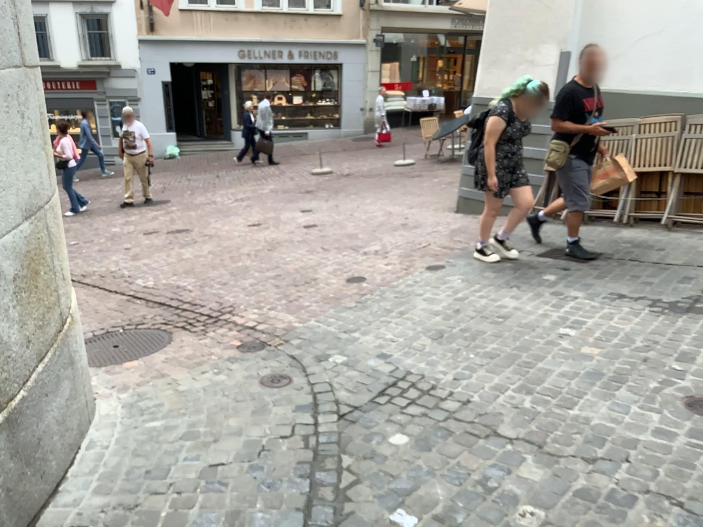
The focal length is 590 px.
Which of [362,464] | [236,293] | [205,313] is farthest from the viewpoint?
[236,293]

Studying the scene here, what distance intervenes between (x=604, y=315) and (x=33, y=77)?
10.8 ft

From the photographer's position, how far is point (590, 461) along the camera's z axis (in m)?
2.29

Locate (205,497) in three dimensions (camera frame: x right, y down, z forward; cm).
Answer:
(-52, 86, 218)

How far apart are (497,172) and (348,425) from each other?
2.79 meters

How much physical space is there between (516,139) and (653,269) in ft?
4.73

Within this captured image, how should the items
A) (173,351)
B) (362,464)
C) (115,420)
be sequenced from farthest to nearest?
(173,351) > (115,420) > (362,464)

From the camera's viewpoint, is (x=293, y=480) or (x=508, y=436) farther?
(x=508, y=436)

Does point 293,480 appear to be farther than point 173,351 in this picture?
No

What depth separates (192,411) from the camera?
2887 millimetres

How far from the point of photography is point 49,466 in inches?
82.1

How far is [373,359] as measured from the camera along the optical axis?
3418mm

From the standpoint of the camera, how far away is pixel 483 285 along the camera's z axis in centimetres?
446

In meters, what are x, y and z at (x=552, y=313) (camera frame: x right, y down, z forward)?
(1.32, 0.31, 3.78)

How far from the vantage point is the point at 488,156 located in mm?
4707

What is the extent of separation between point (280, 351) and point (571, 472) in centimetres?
196

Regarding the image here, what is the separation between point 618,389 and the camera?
9.09ft

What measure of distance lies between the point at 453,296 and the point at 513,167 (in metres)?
1.20

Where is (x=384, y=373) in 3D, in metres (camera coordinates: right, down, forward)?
(0.21, 0.60, 3.22)

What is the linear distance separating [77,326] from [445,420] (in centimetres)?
165

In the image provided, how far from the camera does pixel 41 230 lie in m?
2.15

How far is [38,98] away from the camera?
2137mm

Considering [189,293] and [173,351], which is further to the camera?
[189,293]
